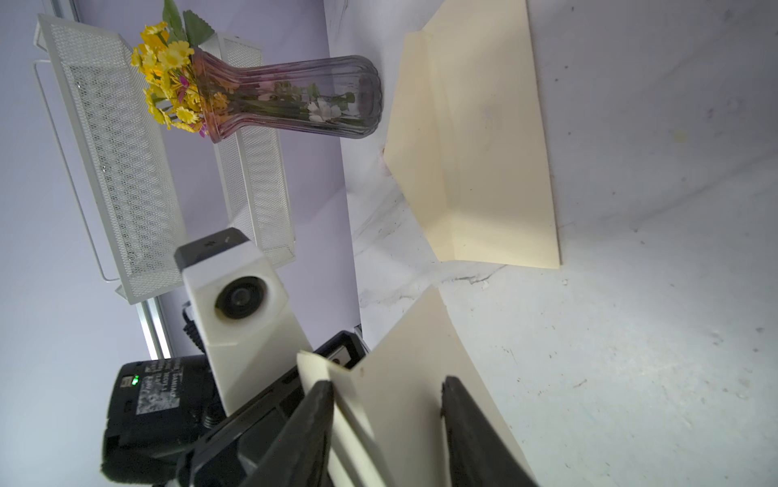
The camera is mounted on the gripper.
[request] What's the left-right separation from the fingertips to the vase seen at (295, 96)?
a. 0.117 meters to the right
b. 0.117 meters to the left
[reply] b
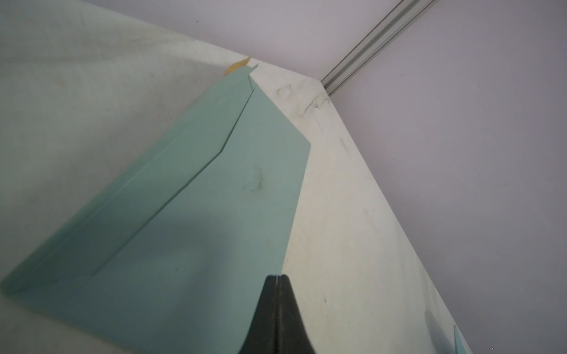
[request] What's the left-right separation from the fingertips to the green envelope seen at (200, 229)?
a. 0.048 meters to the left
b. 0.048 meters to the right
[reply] a
